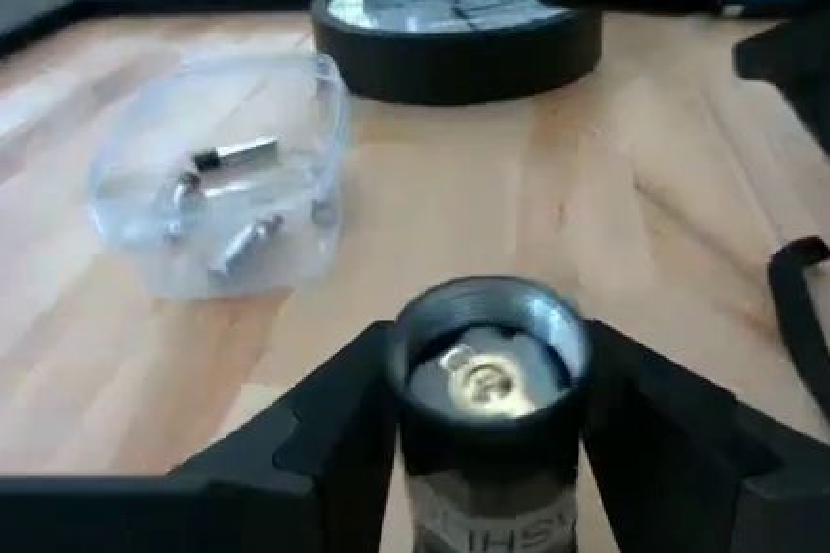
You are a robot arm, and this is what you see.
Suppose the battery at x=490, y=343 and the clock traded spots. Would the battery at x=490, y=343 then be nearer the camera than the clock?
No
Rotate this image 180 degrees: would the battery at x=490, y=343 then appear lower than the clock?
No
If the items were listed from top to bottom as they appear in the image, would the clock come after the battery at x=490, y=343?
No
